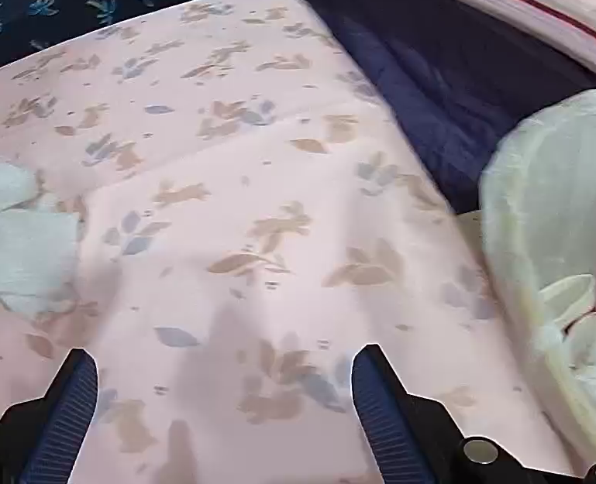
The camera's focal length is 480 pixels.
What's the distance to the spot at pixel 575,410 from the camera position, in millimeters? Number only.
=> 146
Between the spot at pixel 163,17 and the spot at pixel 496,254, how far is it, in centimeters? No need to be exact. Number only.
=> 32
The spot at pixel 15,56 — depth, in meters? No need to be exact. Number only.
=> 0.53
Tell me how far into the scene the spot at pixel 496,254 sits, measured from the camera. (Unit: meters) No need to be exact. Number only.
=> 0.19
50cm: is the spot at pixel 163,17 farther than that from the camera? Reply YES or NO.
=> NO
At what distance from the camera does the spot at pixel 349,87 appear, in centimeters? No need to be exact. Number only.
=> 28
